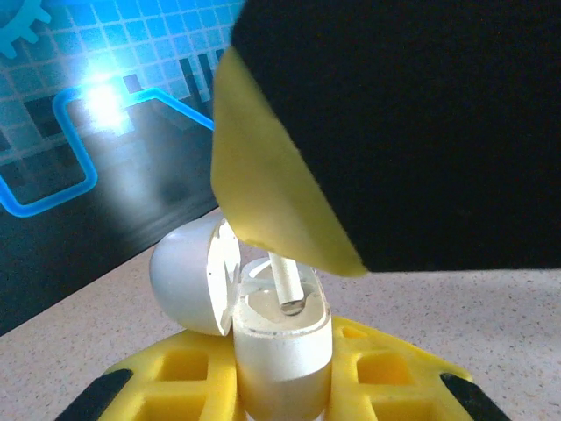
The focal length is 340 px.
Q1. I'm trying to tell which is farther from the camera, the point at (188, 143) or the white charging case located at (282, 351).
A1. point at (188, 143)

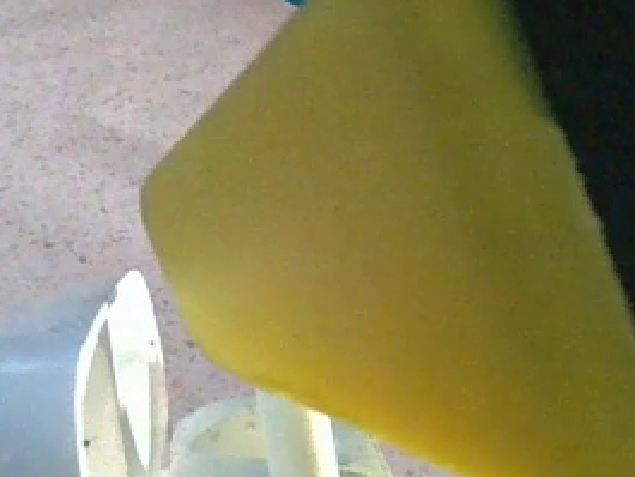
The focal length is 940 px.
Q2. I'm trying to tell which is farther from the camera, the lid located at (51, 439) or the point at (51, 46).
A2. point at (51, 46)

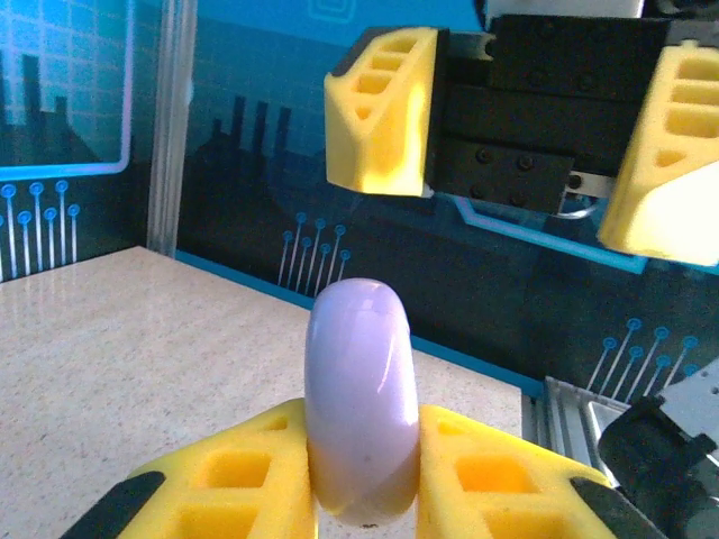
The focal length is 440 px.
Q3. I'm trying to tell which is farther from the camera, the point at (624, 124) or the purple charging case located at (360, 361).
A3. point at (624, 124)

